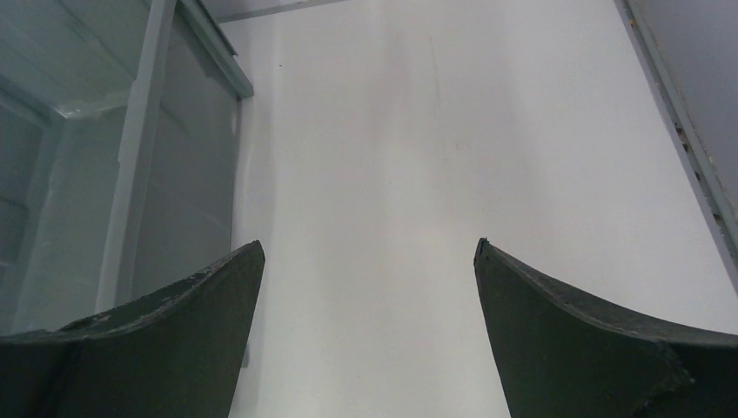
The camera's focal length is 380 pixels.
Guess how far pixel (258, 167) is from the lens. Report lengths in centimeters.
~43.2 cm.

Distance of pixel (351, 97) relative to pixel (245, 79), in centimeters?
~13.2 cm.

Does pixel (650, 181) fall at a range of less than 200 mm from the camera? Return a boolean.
False

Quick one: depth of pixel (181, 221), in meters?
~0.308 m.

